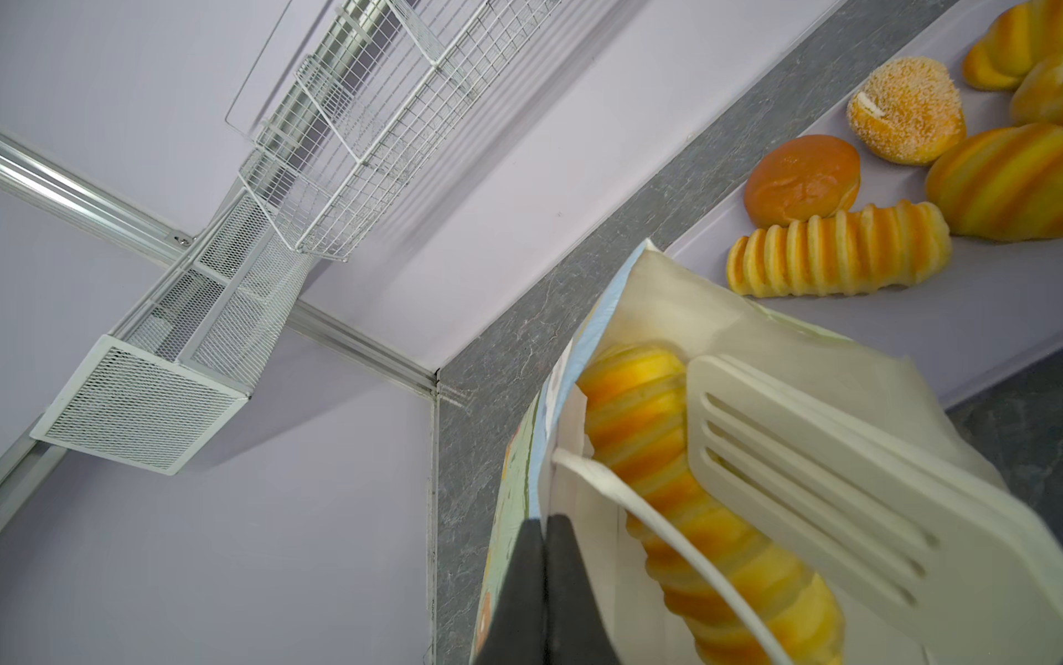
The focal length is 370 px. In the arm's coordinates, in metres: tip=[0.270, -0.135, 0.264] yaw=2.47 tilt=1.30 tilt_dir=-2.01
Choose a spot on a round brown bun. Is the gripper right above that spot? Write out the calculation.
Round brown bun: at (803, 183)
Going straight down, the gripper lands at: (786, 634)
Offset right in the image: about 0.149 m
Offset up in the image: about 0.283 m
Image right, in the arm's axes = (cos(yaw), sin(yaw)) = (cos(2.47), sin(2.47)) = (-0.783, 0.622)
Image up, in the arm's axes = (-sin(yaw), cos(yaw)) = (-0.622, -0.783)
Move = offset right * image right + offset up * image up = 0.149 * (-0.783, 0.622) + 0.283 * (-0.622, -0.783) = (-0.293, -0.129) m
Target = tip + move = (0.270, -0.135) + (-0.293, -0.129) = (-0.023, -0.264) m
Length of the move = sqrt((-0.293)^2 + (-0.129)^2) = 0.320 m
Lined up (within 0.02 m)? 0.320 >= 0.02, so no
